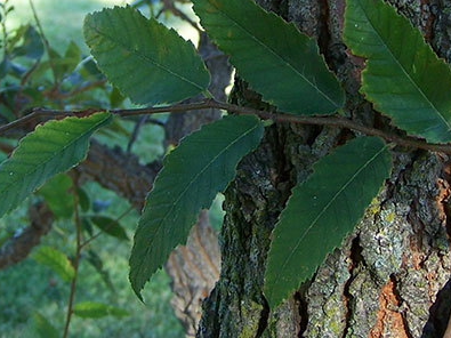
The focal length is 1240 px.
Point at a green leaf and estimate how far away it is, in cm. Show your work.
Pixel: (188, 188)
Endpoints: (129, 275), (241, 115)
Apparent span = √((241 - 129)² + (275 - 115)²) = 195 px
Actual span ≈ 5.0 cm
Depth = focal length · actual span / apparent span = 1240 · 5.0 / 195 = 31.8 cm
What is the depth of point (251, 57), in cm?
32.8
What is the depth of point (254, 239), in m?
0.35
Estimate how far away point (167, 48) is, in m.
0.34
